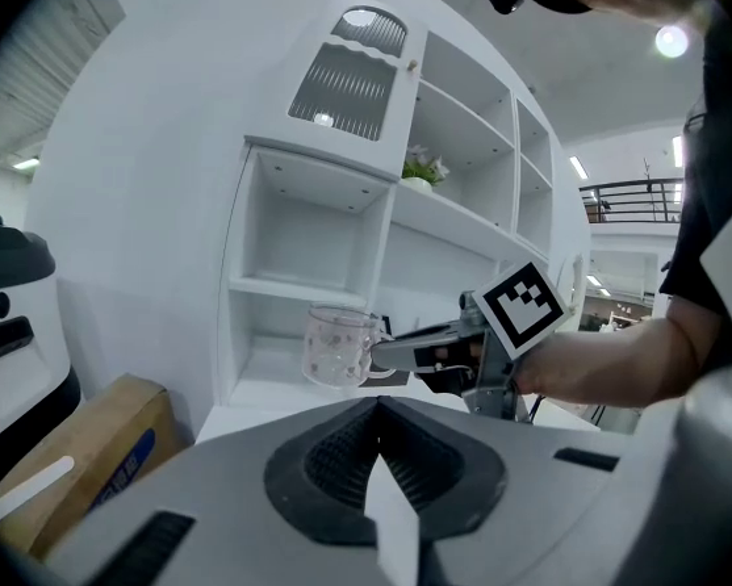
A string stretched from point <306, 135> to the cup at <337, 344> would measure 35 cm.
A string stretched from point <429, 188> to point <538, 359> would measure 50 cm.
A string stretched from point <312, 396> to point <337, 193> would measure 48 cm.
A string stretched from point <287, 167> to point <422, 390> would measure 66 cm.
The z-distance from the camera to point <337, 193> is 44 cm.
For point <422, 390> versus the cup at <337, 344>, closer to the camera is the cup at <337, 344>.
The z-distance from the camera to point <312, 396> is 43 cm.
